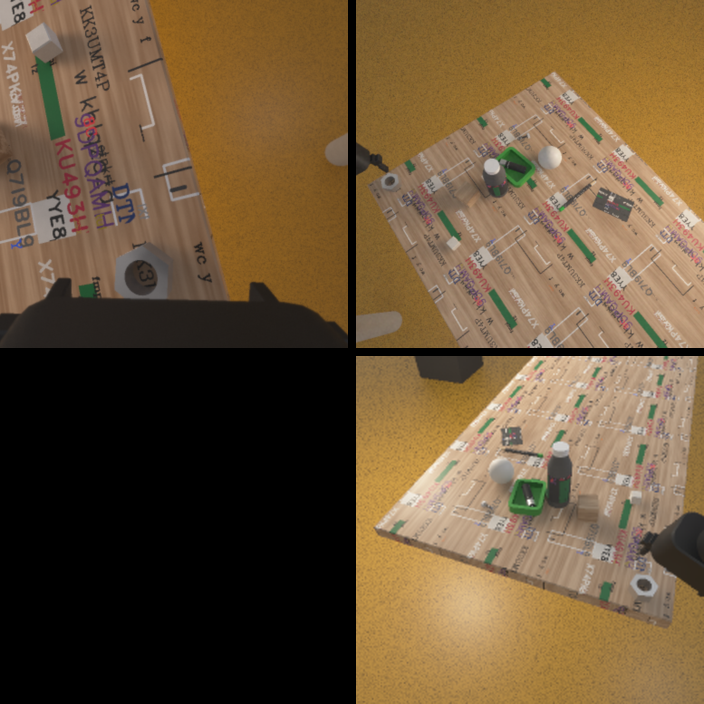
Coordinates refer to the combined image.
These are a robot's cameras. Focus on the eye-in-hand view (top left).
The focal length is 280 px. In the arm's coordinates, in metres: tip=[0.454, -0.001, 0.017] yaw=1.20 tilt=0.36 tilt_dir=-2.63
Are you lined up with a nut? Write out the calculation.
Nut: at (130, 281)
Going straight down, the gripper lands at: (180, 262)
Error right in the picture ≈ -0.035 m
Error up in the picture ≈ -0.015 m
Picture right, in the arm's axes = (cos(yaw), sin(yaw)) = (cos(1.20), sin(1.20)) = (0.362, 0.932)
Picture up, in the arm's axes = (-sin(yaw), cos(yaw)) = (-0.932, 0.362)
Move = error right × picture right + error up × picture up = -0.035 × (0.362, 0.932) + (-0.015) × (-0.932, 0.362) = (0.001, -0.038) m
Target = tip + move = (0.454, -0.001) + (0.001, -0.038) = (0.455, -0.039) m
Length of the move = √(0.001² + (-0.038)²) = 0.038 m
Lined up (within 0.02 m)? 0.038 ≥ 0.02, so no
